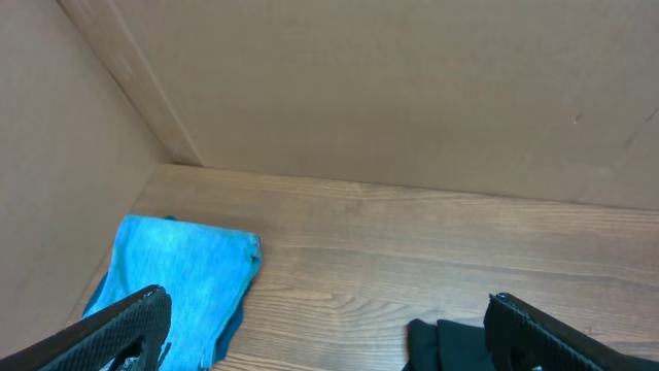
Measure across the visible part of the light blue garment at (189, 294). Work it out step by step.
Physical size ≈ 21.6 cm
Endpoints: (112, 263), (233, 312)
Apparent size = √((233 - 112)² + (312 - 263)²) = 131 px
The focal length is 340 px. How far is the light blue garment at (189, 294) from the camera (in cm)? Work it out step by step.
Distance from the camera = focal length × physical size / apparent size = 340 × 21.6 / 131 = 56.1 cm
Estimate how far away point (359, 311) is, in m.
0.583
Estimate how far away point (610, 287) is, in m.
0.583
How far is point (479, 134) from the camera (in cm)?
57.8
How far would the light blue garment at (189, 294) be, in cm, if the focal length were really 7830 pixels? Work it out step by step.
Distance from the camera = focal length × physical size / apparent size = 7830 × 21.6 / 131 = 1291.1 cm
